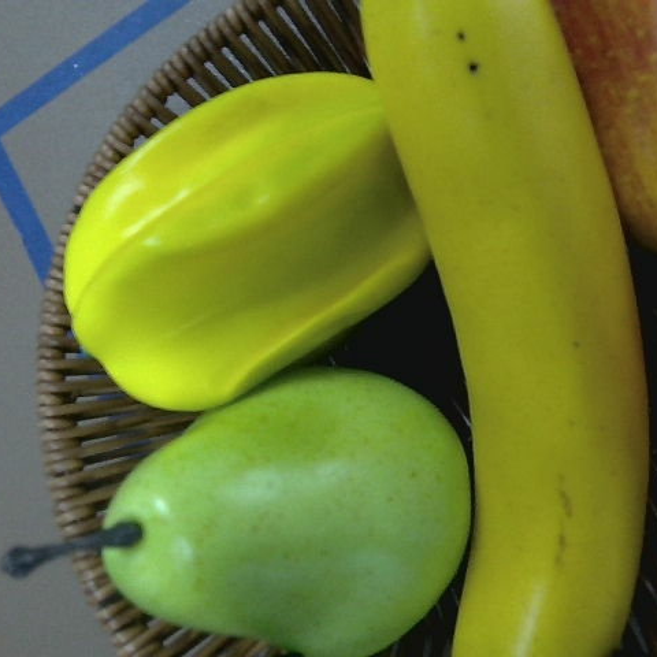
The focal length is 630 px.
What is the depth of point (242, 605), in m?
0.130
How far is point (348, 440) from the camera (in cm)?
13.5
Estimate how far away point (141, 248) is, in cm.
13.3
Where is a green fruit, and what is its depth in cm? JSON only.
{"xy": [301, 516], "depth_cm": 12.9}
